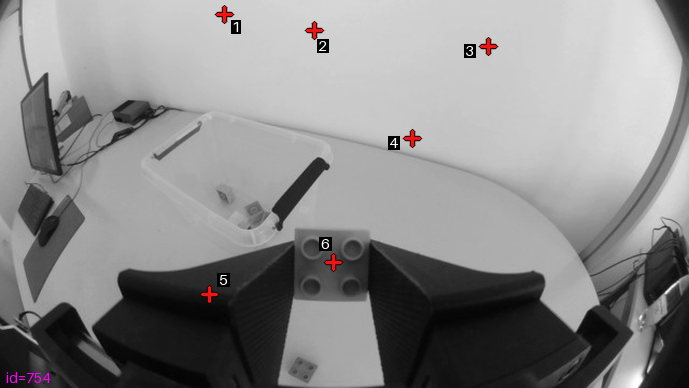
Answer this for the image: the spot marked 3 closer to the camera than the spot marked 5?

no

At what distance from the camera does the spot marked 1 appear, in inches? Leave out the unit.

20.4

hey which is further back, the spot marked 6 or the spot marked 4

spot marked 4

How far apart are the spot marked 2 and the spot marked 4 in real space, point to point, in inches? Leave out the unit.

14.5

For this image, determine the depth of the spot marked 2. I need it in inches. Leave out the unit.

19.7

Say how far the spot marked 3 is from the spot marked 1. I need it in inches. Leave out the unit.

26.6

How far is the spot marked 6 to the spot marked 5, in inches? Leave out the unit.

2.5

